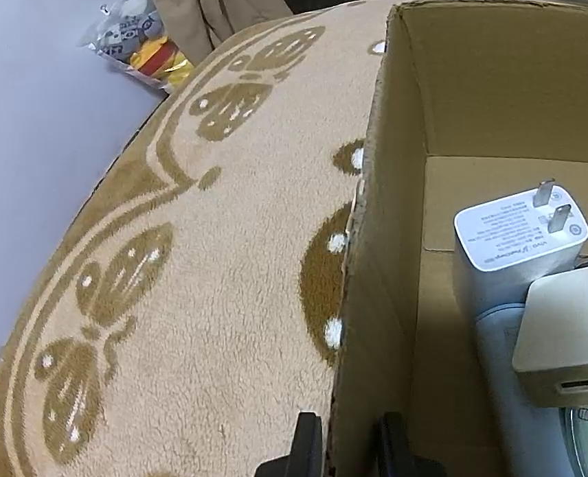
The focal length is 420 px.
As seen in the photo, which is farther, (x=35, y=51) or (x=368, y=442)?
(x=35, y=51)

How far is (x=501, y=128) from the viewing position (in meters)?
0.213

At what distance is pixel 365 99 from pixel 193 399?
24.4cm

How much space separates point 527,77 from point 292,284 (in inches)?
6.67

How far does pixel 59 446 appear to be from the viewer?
249 millimetres

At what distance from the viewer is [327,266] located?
23.4 cm

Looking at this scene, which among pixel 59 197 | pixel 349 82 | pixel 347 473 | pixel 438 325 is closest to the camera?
pixel 347 473

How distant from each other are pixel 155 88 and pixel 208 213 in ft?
3.465

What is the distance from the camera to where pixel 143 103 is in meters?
1.176

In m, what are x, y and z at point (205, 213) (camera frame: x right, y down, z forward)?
(-0.065, -0.020, 0.309)

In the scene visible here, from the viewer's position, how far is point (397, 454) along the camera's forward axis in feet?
0.281

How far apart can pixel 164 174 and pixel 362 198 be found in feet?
0.981

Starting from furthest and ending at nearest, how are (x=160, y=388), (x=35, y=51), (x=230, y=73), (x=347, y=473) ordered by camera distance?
(x=35, y=51)
(x=230, y=73)
(x=160, y=388)
(x=347, y=473)

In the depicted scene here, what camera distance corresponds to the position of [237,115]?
1.245 ft

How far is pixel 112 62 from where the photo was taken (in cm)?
104.7

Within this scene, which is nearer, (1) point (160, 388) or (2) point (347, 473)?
(2) point (347, 473)

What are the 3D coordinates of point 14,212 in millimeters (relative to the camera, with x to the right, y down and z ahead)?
(-721, -102, 919)

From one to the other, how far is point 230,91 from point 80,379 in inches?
11.96

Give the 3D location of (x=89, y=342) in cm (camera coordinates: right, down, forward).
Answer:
(-15.8, 7.2, 29.0)

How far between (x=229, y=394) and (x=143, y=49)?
1.057 m

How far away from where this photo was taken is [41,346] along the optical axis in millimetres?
318

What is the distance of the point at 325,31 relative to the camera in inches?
16.61

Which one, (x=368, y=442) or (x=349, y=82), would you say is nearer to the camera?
(x=368, y=442)
